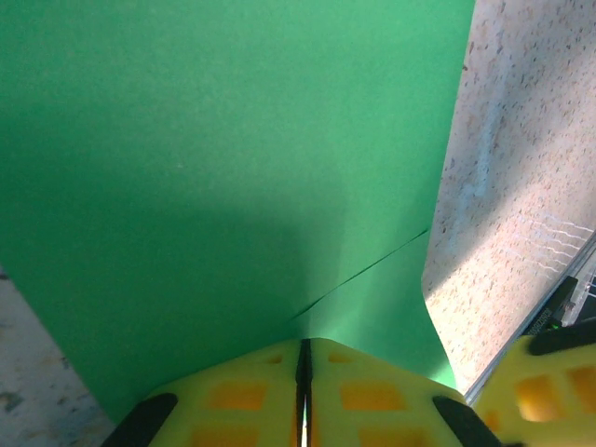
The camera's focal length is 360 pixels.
- Looking at this photo, is the table at (522, 168) or the green paper at (214, 158) farther from where the picture was taken?
- The table
- What is the depth value of pixel (108, 433)?
- 0.063 meters
- Can you estimate how far the table at (522, 168) is from pixel (343, 335)?
- 0.121 meters
